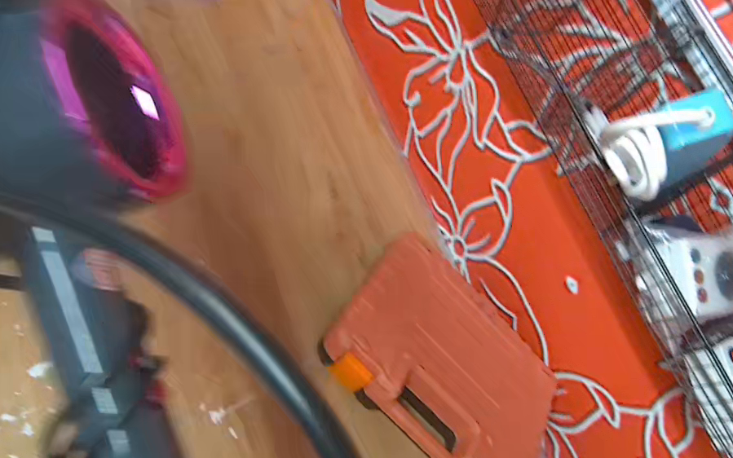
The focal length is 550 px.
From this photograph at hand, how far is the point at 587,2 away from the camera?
2.030 feet

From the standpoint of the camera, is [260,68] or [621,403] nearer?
[621,403]

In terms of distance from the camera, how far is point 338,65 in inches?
31.36

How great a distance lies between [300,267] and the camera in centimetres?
61.4

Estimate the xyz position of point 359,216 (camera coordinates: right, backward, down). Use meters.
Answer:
(-0.005, -0.667, -0.013)

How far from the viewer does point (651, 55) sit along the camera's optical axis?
1.868 ft

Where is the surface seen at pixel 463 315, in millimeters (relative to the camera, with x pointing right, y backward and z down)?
(117, -639, 97)

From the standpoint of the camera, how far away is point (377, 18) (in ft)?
2.73

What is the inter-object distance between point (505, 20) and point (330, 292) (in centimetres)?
38.7

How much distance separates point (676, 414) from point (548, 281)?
0.20 metres

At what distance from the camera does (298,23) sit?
0.83 meters

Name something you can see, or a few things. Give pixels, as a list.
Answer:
- cord [258,349]

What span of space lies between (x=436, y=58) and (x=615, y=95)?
256 mm

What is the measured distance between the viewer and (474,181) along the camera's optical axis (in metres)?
0.75

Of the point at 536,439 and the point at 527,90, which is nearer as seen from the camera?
the point at 536,439

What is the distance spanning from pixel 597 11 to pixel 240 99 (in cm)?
44.6

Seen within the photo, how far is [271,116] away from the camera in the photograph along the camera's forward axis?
0.72 meters

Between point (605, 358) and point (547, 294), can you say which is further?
point (547, 294)
